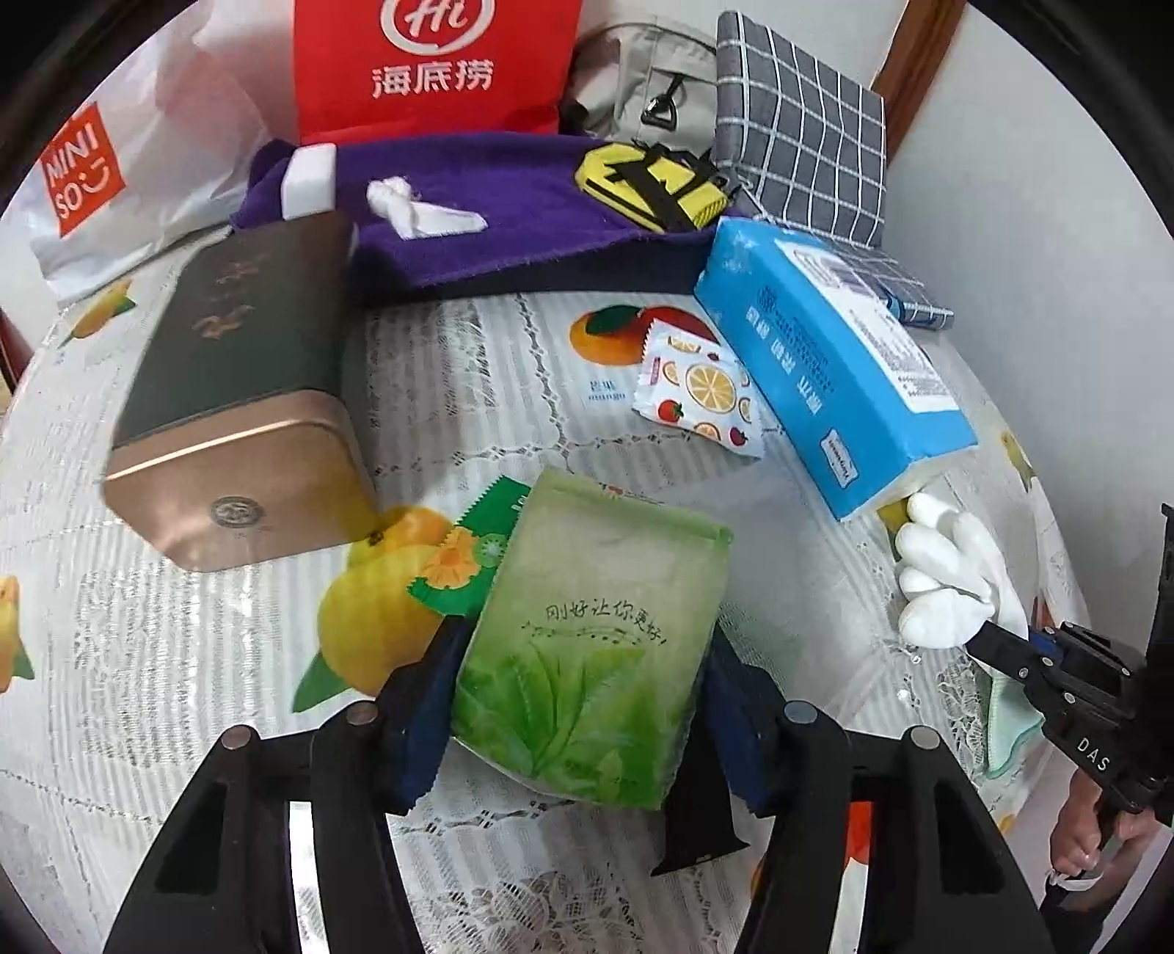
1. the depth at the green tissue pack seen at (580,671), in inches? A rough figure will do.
4 in.
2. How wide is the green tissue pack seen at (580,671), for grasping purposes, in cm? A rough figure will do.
5 cm.
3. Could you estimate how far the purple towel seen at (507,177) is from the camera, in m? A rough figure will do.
0.28 m.
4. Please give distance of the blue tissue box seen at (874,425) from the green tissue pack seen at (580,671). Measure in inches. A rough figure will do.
6 in.
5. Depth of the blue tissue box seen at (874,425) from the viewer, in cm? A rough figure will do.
15 cm.
